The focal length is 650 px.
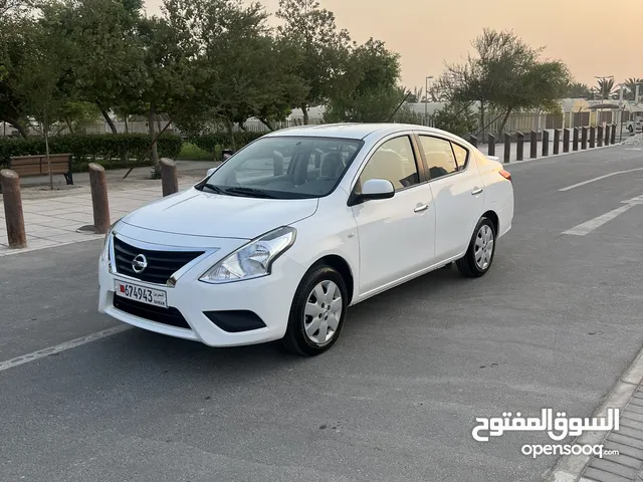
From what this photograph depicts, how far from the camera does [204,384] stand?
13.9ft

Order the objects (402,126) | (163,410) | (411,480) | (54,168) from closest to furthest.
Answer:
1. (411,480)
2. (163,410)
3. (402,126)
4. (54,168)

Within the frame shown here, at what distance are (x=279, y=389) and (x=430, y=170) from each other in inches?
106

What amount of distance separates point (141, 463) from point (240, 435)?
55 cm

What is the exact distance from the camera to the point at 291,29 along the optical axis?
92.9ft

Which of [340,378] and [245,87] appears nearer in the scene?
[340,378]

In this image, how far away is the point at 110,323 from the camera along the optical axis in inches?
214

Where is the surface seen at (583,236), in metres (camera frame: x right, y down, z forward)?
(3.64, -0.06, 9.04)

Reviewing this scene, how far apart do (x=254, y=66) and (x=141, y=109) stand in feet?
13.7

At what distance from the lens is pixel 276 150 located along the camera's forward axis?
5707 mm

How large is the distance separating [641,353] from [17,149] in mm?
19250

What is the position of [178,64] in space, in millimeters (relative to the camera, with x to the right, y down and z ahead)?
(-4011, -4940, 18234)

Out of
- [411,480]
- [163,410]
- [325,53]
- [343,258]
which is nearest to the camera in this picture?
[411,480]

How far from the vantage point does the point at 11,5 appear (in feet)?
57.4

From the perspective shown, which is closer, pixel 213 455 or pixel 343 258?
pixel 213 455

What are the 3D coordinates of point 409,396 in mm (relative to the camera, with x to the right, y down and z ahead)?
(545, 961, 4031)

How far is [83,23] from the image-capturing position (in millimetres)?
17969

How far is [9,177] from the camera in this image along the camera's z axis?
8.49 meters

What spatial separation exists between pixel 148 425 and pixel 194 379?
0.66m

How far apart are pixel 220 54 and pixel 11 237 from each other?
37.9 ft

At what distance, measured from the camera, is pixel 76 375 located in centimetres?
439

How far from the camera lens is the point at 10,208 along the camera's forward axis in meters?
8.56
